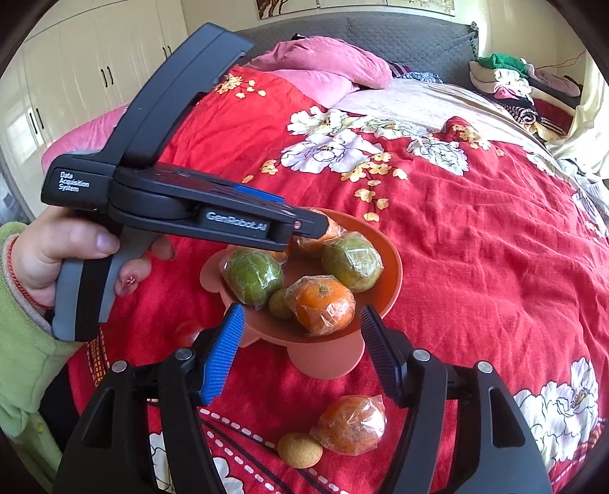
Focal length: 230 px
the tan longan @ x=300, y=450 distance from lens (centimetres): 9.7
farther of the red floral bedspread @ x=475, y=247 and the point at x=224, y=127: point at x=224, y=127
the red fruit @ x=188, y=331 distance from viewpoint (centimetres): 15.9
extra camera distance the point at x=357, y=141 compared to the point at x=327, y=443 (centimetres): 25.6
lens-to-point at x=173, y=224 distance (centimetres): 7.9
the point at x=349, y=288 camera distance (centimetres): 16.4
